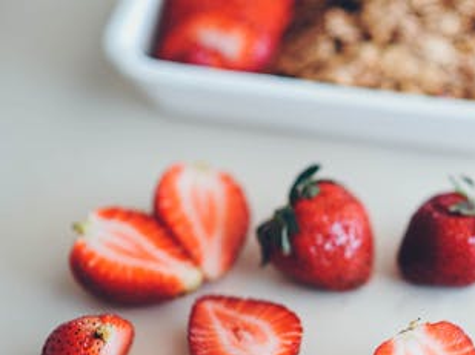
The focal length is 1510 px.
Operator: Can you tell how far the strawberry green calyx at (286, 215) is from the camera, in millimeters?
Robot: 412 mm
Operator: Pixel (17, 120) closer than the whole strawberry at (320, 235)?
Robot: No
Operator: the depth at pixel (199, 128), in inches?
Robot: 18.9 in
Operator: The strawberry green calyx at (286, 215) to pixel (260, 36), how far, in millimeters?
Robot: 102 mm
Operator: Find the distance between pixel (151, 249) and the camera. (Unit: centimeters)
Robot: 42.2 cm
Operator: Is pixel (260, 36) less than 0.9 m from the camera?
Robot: Yes
